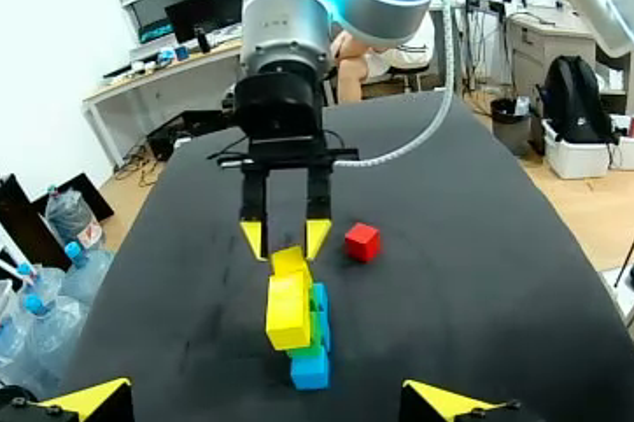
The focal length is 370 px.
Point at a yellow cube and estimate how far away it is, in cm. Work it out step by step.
Location: (288, 295)
Edges: (286, 274), (289, 349)
Size in pixels = sqrt((289 - 286)^2 + (349 - 274)^2) = 75 px
Real size ≈ 6.6 cm
Distance from the camera = focal length * real size / size in pixels = 370 * 6.6 / 75 = 32.6 cm
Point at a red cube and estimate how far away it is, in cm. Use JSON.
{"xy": [361, 242], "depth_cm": 41.7}
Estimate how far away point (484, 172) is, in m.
0.493
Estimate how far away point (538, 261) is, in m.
0.347
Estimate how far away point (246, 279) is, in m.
0.472
